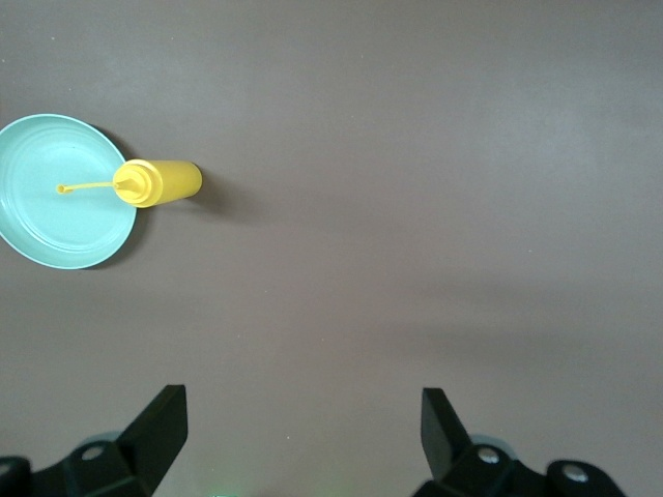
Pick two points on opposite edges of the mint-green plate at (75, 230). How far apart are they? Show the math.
Physical size ≈ 19.6 cm
Opposite edges: (67, 117), (67, 268)
Size in the image = 268 - 117 = 151 px
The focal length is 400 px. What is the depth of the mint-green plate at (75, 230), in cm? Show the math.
Distance = focal length × physical size / size in the image = 400 × 19.6 / 151 = 51.9 cm
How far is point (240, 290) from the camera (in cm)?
56.1
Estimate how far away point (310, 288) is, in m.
0.56
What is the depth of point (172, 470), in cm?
62.4
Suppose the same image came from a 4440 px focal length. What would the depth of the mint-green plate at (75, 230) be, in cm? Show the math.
Distance = focal length × physical size / size in the image = 4440 × 19.6 / 151 = 576.3 cm
